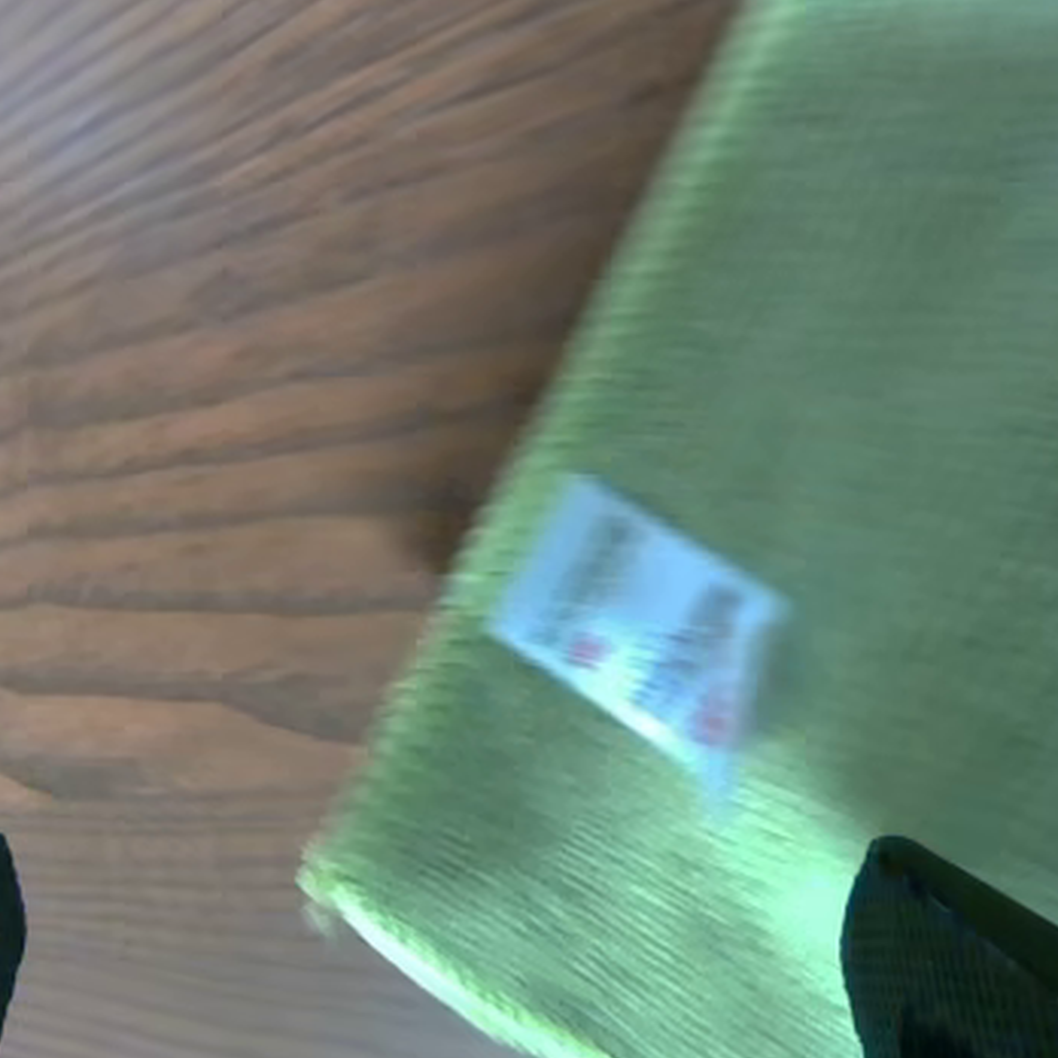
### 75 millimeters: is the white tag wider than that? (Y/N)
N.

